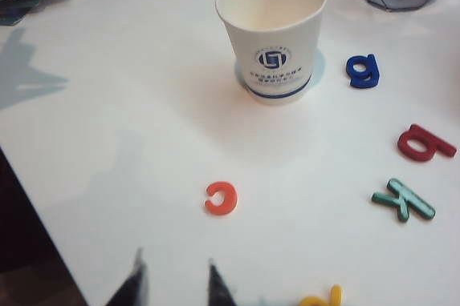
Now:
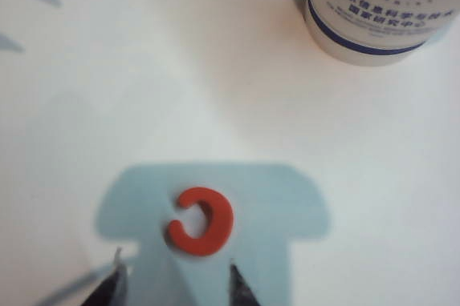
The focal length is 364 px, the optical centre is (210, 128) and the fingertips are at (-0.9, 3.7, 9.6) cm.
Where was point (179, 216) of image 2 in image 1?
[209, 198]
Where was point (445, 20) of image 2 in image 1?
[302, 71]
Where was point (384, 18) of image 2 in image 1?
[274, 79]
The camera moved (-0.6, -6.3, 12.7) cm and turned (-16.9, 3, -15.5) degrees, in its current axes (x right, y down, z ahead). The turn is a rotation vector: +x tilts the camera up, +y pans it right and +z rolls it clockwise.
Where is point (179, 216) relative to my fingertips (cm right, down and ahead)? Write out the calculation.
Same point in image 1: (209, 198)
Lens distortion: small
With the camera's turn undone = (209, 198) rotated by (16.9, -3, 15.5) degrees = (186, 86)
Disparity in y = 86 - 216 = -130 px
Pixels from centre = 86 - 128 = -42 px
Depth = (focal length * move down - pixels from centre * move ahead) / disparity = (364 * (-6.3) - (-42) * 12.7) / (-130) = (-2293.2 - (-533.4)) / (-130) = -1759.8 / (-130) = 13.5 cm
Right of the camera = (x - centre x) * depth / focal length = (179 - 210) * 13.5 / 364 = -1.1 cm
Down from the camera = (y - centre y) * depth / focal length = (216 - 128) * 13.5 / 364 = 3.3 cm
From the fingertips = (right, down, depth) - fingertips = (-1.1, 3.3, 13.5) - (-0.9, 3.7, 9.6) = (-0.2, -0.4, 3.9) cm
Is that point where the fingertips would close? no
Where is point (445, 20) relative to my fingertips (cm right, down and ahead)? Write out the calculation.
Same point in image 1: (302, 71)
Lens distortion: small
With the camera's turn undone = (302, 71) rotated by (16.9, -3, 15.5) degrees = (317, -17)
Disparity in x = 317 - 445 = -128 px
Pixels from centre = 317 - 210 = 107 px
Depth = (focal length * move right - pixels from centre * move ahead) / disparity = (364 * (-0.6) - 107 * 12.7) / (-128) = (-218.4 - 1358.9) / (-128) = -1577.3 / (-128) = 12.3 cm
Right of the camera = (x - centre x) * depth / focal length = (445 - 210) * 12.3 / 364 = 7.9 cm
Down from the camera = (y - centre y) * depth / focal length = (20 - 128) * 12.3 / 364 = -3.6 cm
From the fingertips = (right, down, depth) - fingertips = (7.9, -3.6, 12.3) - (-0.9, 3.7, 9.6) = (8.8, -7.3, 2.7) cm
Is that point where the fingertips would close? no
